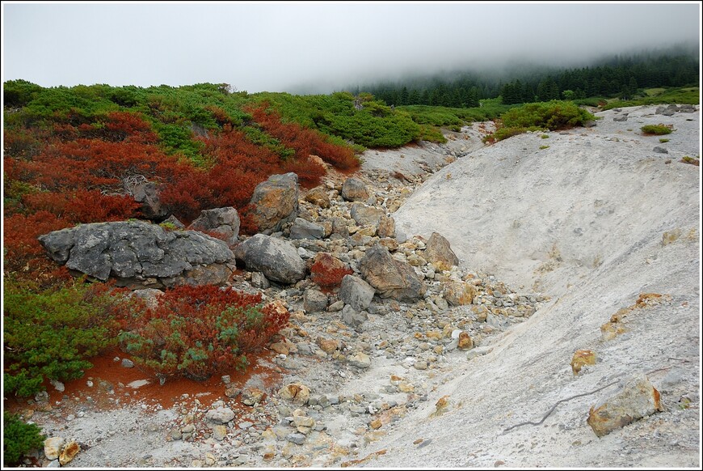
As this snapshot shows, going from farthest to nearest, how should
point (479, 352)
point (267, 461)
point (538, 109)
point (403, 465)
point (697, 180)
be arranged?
point (538, 109) → point (697, 180) → point (479, 352) → point (267, 461) → point (403, 465)

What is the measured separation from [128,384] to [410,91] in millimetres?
75979

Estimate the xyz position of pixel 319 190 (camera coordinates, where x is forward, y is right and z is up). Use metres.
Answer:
(19.38, -1.48, 2.09)

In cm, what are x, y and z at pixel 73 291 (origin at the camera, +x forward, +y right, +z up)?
(819, -547, -110)

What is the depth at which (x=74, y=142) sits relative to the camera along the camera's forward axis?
1531 cm

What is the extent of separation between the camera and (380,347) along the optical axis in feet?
32.3

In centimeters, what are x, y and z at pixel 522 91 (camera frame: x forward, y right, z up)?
(6862, 2816, 2377)

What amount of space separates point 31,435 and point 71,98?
17.3m

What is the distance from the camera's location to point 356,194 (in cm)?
1975

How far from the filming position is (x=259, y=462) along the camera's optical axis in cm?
605

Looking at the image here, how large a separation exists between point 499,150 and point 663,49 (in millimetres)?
20402

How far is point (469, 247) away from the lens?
50.5 ft

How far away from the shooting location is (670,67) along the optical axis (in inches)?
1955

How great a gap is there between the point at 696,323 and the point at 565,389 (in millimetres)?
2125

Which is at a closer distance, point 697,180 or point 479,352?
point 479,352

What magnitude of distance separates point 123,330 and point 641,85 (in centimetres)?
6955

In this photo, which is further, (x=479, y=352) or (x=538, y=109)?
(x=538, y=109)

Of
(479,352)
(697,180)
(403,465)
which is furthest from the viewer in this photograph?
(697,180)

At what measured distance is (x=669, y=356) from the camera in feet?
17.4

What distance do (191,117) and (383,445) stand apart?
19662mm

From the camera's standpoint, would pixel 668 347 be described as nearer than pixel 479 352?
Yes

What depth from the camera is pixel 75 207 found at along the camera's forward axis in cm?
1143

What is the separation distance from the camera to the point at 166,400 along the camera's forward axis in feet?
23.2
